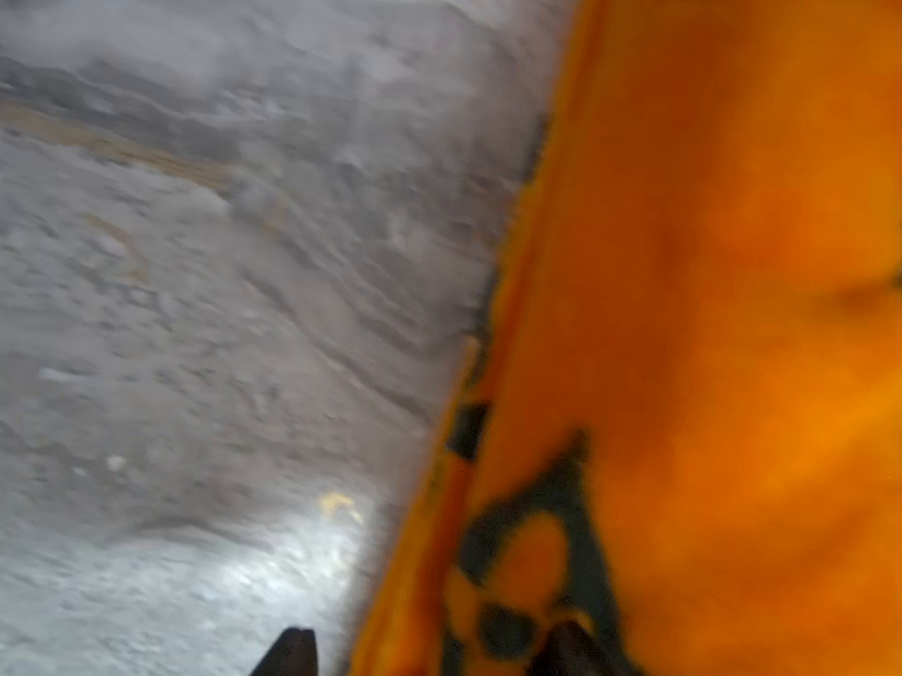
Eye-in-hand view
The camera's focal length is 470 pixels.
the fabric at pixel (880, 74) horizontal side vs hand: Right
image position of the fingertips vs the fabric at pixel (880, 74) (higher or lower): Lower
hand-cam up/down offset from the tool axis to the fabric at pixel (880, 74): 0.09 meters up
